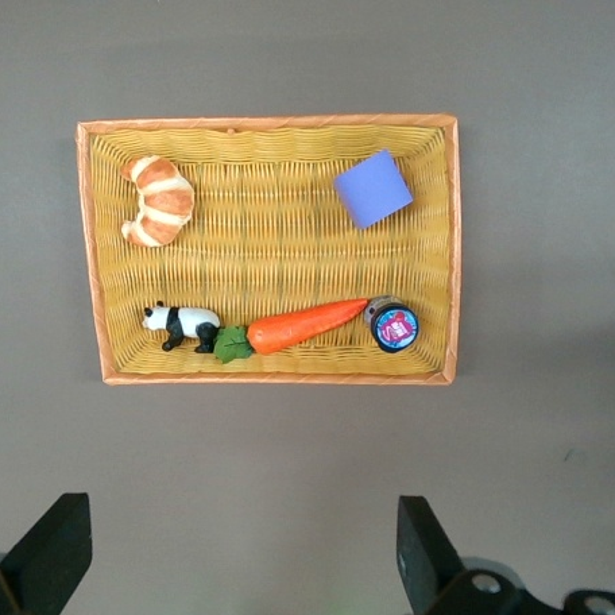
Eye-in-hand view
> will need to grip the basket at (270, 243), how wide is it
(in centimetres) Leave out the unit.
27.8
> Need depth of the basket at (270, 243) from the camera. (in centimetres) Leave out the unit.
61.4
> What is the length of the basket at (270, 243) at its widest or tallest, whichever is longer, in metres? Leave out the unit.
0.398
